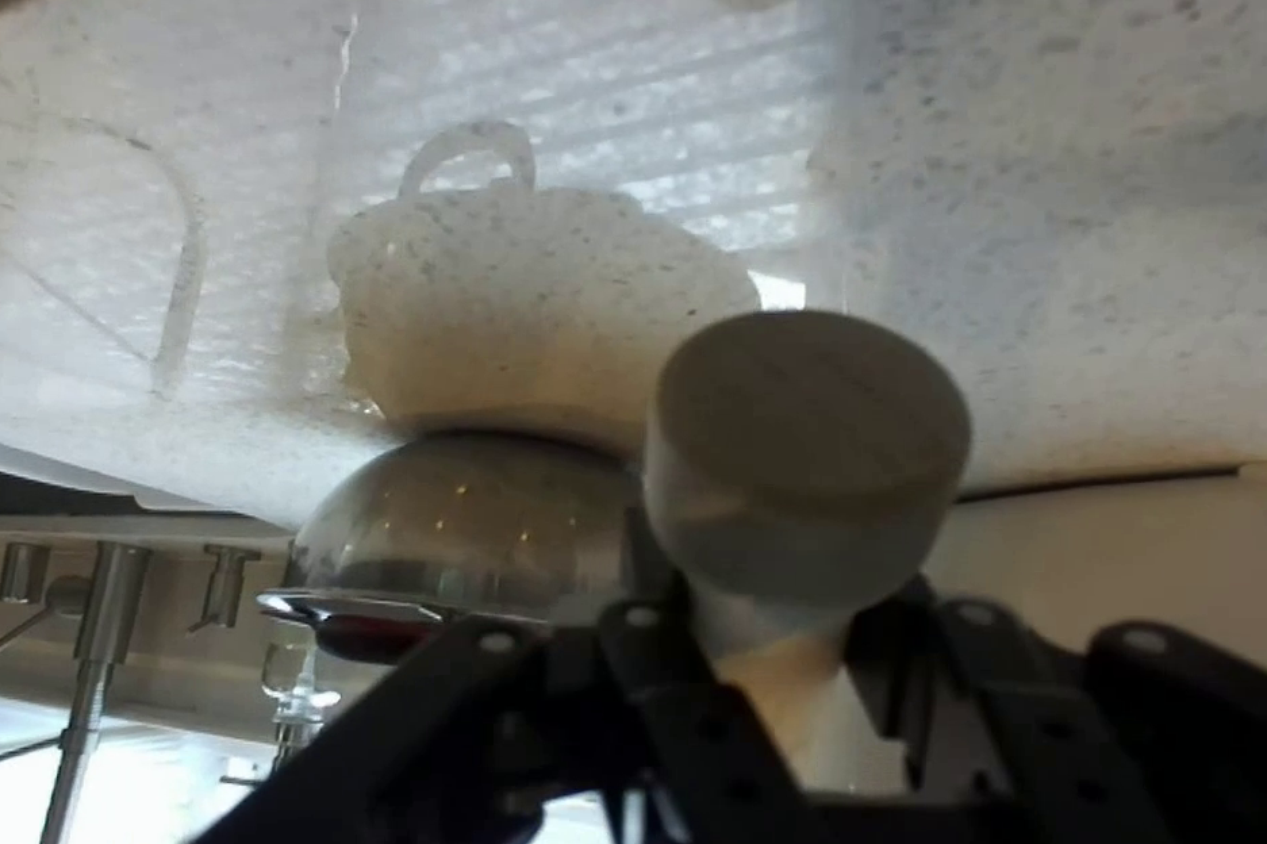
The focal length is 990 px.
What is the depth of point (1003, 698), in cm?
10.1
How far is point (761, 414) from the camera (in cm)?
12.1
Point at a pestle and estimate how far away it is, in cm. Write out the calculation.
Pixel: (810, 433)
Edge pixels: (648, 512), (919, 569)
Size in the image = √((919 - 648)² + (569 - 512)²) = 277 px
True size ≈ 3.4 cm
Depth = focal length · true size / size in the image = 990 · 3.4 / 277 = 12.2 cm
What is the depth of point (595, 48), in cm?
16.1
